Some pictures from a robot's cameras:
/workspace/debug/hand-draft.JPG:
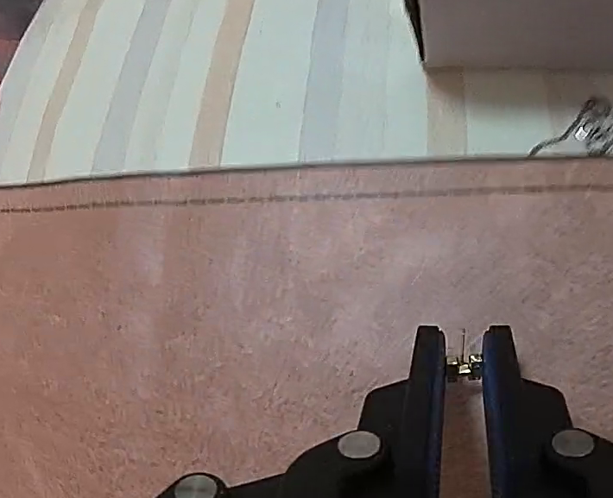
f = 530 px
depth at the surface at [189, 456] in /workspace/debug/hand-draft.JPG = 6.0 inches
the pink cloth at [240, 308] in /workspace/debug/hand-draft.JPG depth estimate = 6.4 inches
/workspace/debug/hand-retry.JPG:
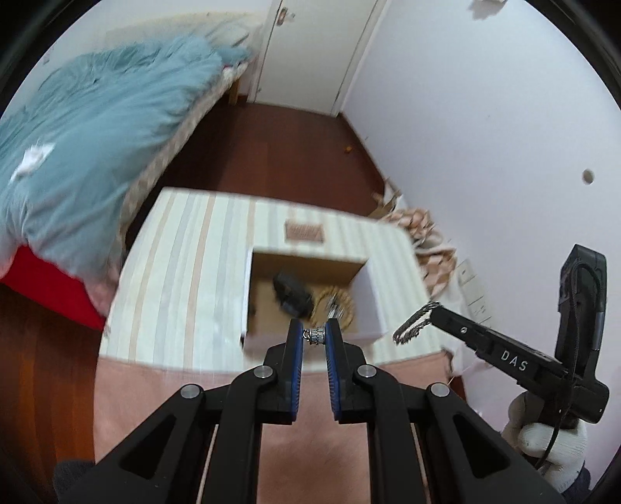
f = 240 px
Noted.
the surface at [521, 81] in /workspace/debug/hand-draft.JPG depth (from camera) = 6.2 inches
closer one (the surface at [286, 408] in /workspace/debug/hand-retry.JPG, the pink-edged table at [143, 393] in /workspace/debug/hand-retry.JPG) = the surface at [286, 408] in /workspace/debug/hand-retry.JPG
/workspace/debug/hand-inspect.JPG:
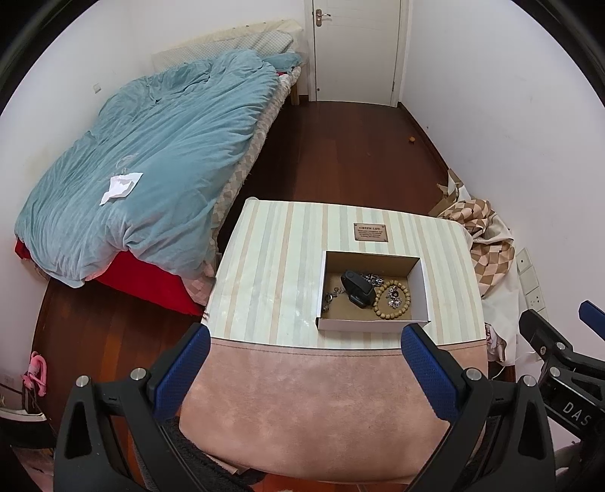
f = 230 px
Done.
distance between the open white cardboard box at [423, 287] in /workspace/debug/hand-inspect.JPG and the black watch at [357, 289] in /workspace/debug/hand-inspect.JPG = 4.5 inches
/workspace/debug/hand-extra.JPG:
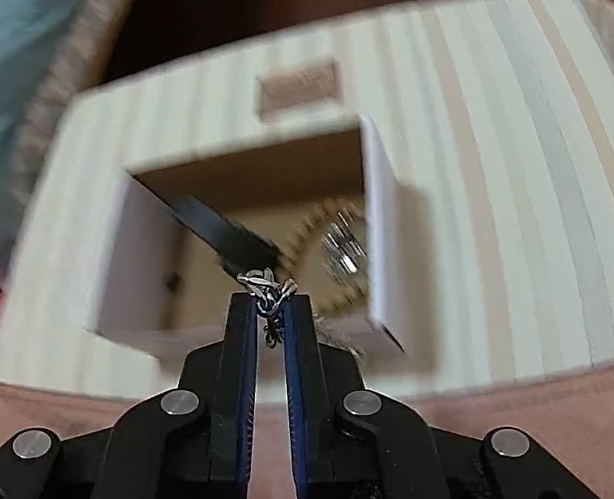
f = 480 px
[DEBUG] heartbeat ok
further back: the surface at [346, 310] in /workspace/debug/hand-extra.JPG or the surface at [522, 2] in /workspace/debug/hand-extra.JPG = the surface at [522, 2] in /workspace/debug/hand-extra.JPG
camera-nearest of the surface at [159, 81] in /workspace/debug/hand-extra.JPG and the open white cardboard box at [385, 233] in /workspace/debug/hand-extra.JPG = the open white cardboard box at [385, 233] in /workspace/debug/hand-extra.JPG
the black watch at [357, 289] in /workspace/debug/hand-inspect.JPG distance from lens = 15.2 inches
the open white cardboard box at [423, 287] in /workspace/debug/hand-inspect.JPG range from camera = 13.8 inches
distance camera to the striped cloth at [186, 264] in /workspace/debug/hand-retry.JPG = 13.5 inches
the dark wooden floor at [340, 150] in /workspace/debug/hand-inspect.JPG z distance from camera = 57.2 inches
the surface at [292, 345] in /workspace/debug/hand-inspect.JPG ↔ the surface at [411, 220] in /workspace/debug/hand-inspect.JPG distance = 15.5 inches
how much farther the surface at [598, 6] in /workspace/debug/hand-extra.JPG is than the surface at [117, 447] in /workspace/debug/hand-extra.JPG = 11.0 inches
